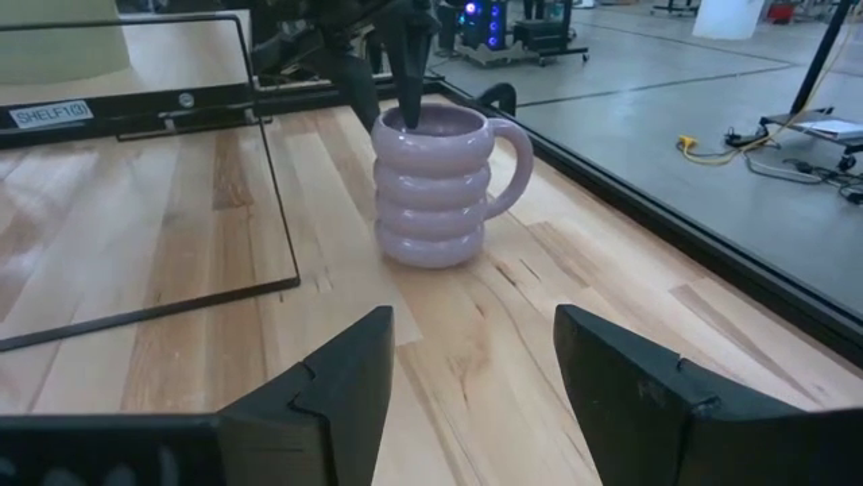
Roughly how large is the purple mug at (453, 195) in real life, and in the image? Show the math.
Physical size: about 11.9 cm
Opposite edges: (451, 106), (456, 264)
Apparent size = sqrt((456 - 451)^2 + (264 - 106)^2) = 158 px
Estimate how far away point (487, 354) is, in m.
0.271
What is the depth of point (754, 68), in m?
4.162
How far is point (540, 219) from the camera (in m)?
0.404
